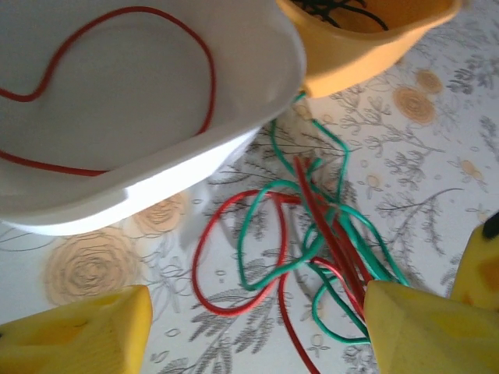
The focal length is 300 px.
Prompt: Quick one: depth of the floral-printed table covering at pixel (418, 125) in centimetres?
Response: 24.2 cm.

Prompt: Is the shallow white plastic bin at pixel (122, 108) within 4 cm of the gripper's line of approach? (Y/N)
Response: N.

Prompt: From fingertips to the smooth rounded orange bin at pixel (347, 54), what's the distance in centimetres?
Response: 14.9 cm.

Prompt: How much further along its pointing direction must the tool tip go to reach the level of the shallow white plastic bin at pixel (122, 108) in centimetres?
Response: 10.9 cm.

